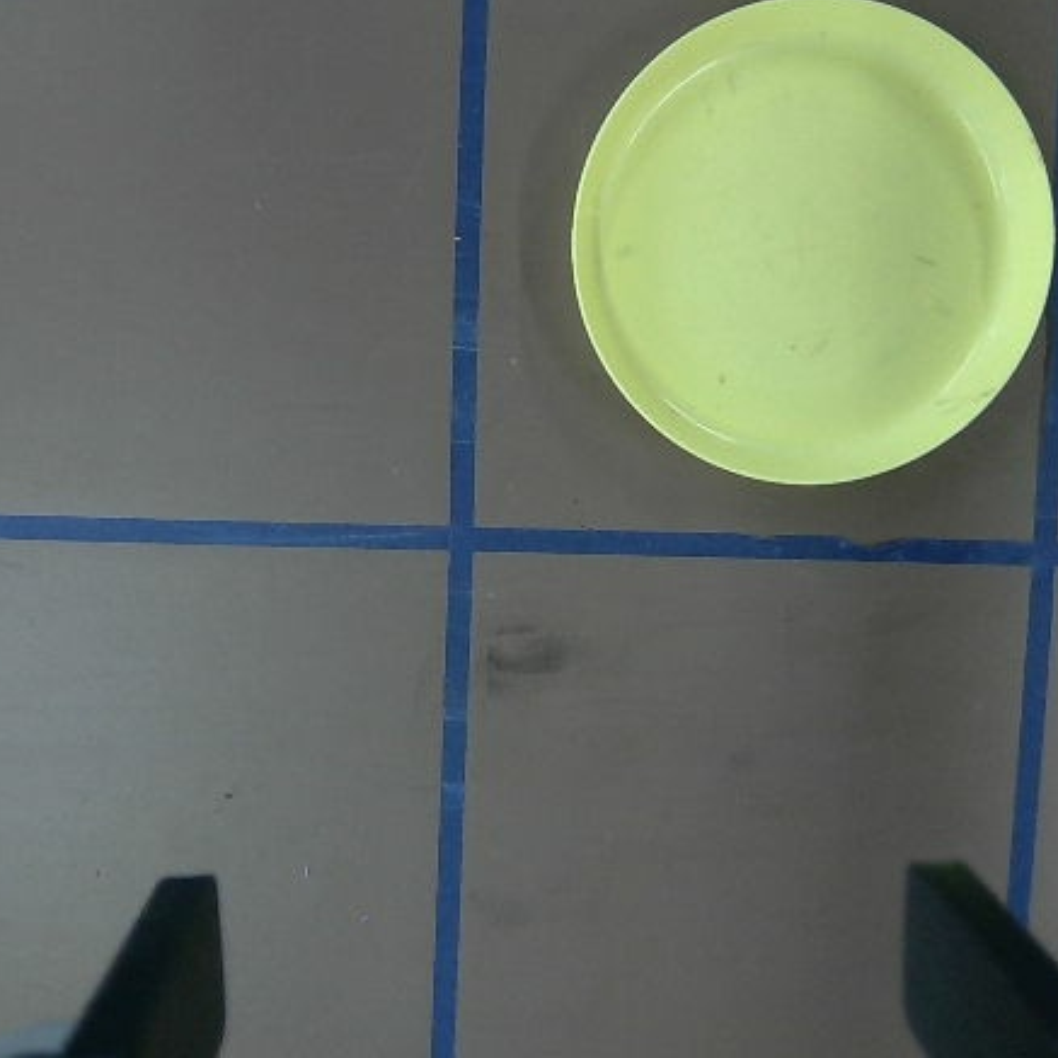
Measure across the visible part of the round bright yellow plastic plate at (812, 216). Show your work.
Actual size ≈ 18.2 cm
Edges: (575, 239), (1051, 239)
Apparent size = 1051 - 575 = 476 px
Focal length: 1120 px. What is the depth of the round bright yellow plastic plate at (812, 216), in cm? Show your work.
Depth = focal length × actual size / apparent size = 1120 × 18.2 / 476 = 42.8 cm
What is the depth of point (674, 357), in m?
0.44
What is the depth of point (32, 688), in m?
0.46
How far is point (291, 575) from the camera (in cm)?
45.4
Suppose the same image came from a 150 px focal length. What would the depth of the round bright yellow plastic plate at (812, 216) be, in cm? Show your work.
Depth = focal length × actual size / apparent size = 150 × 18.2 / 476 = 5.7 cm
